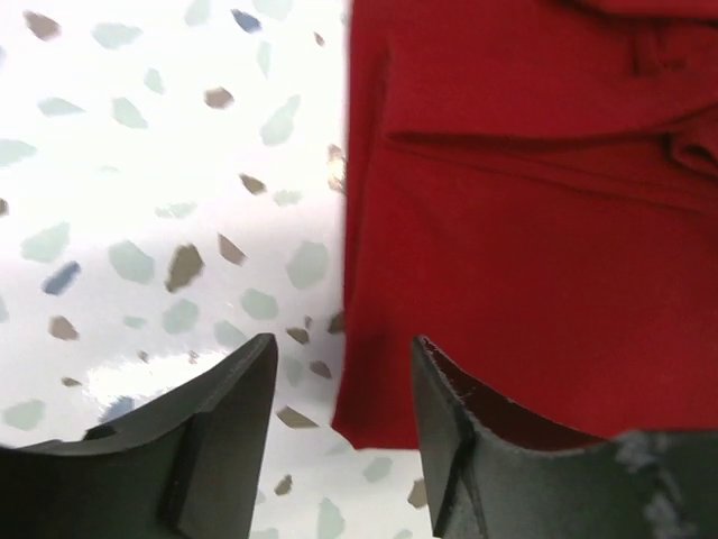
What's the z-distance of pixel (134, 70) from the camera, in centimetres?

16.5 centimetres

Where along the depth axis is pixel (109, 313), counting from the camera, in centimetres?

17.3 centimetres

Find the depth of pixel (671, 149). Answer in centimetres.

16.7 centimetres

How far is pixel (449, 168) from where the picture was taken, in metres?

0.173 metres

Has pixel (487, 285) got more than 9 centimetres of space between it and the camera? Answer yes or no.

yes

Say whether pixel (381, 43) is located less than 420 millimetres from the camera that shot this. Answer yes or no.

yes

